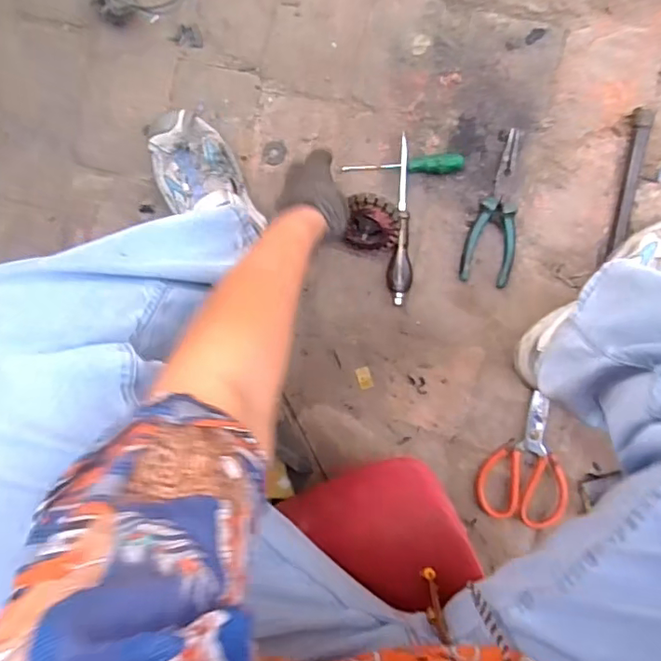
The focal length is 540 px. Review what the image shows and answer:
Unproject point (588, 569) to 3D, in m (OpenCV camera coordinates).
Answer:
(0.153, 0.141, 0.321)

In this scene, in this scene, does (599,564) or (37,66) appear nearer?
(599,564)

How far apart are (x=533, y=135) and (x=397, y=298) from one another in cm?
26.2

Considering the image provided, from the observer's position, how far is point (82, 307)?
0.349 metres

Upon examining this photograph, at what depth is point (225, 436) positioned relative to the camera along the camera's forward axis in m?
0.272

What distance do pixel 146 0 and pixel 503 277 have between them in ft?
1.958

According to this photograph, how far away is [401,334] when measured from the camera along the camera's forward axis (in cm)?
71.7

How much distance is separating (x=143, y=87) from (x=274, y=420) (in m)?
0.575

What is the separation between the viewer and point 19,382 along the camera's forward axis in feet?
0.948

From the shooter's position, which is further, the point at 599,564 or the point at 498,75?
the point at 498,75

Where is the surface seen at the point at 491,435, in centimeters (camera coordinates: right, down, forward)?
(21.2, 13.8, 71.7)

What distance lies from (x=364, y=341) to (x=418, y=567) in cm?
29.7

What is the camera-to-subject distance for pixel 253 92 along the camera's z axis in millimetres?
704

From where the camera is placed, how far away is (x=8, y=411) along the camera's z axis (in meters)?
0.282

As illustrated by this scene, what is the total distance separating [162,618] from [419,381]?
1.873 feet

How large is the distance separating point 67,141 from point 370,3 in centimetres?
43.8

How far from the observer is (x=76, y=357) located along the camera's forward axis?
315 millimetres

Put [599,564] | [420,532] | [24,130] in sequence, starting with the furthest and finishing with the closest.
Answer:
[24,130], [420,532], [599,564]

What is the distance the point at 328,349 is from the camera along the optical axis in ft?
2.389

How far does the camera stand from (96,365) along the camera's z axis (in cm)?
32.2

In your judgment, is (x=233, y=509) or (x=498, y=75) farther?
(x=498, y=75)

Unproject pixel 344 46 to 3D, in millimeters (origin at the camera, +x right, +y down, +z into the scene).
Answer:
(18, -353, 675)

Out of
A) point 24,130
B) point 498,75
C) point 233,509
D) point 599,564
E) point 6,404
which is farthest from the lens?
point 24,130
